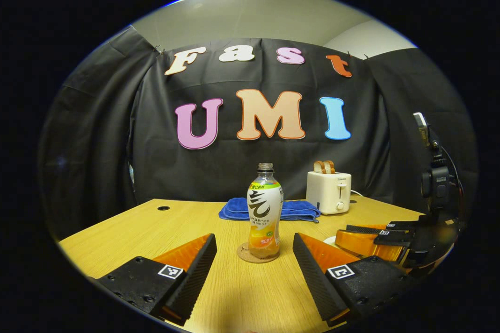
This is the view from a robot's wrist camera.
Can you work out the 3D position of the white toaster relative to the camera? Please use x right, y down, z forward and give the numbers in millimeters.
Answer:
243, 60, 462
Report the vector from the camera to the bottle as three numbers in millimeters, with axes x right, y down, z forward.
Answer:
15, 37, 225
